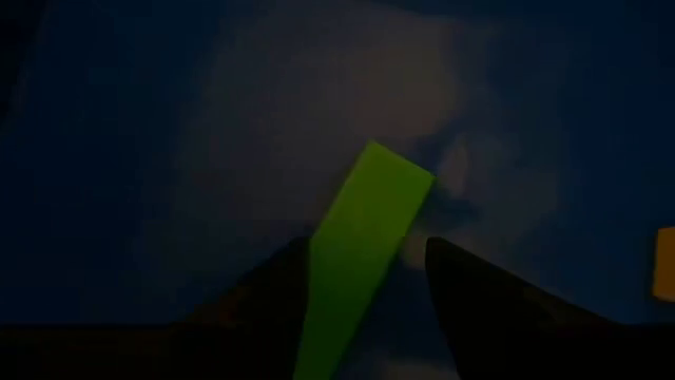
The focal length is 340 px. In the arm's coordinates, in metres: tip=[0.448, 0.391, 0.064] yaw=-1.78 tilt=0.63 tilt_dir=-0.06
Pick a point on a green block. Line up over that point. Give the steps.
Green block: at (354, 242)
Spot straight below the gripper: (371, 255)
Offset right in the image ≈ -0.006 m
Offset up in the image ≈ 0.004 m
Image right, in the arm's axes = (cos(yaw), sin(yaw)) = (cos(-1.78), sin(-1.78)) = (-0.208, -0.978)
Image up, in the arm's axes = (-sin(yaw), cos(yaw)) = (0.978, -0.208)
Move = offset right × image right + offset up × image up = -0.006 × (-0.208, -0.978) + 0.004 × (0.978, -0.208) = (0.005, 0.005) m
New position = tip + move = (0.448, 0.391) + (0.005, 0.005) = (0.453, 0.396) m
Distance to move = √(0.005² + 0.005²) = 0.007 m
Lined up to begin with (within 0.02 m)? 0.007 < 0.02, so yes
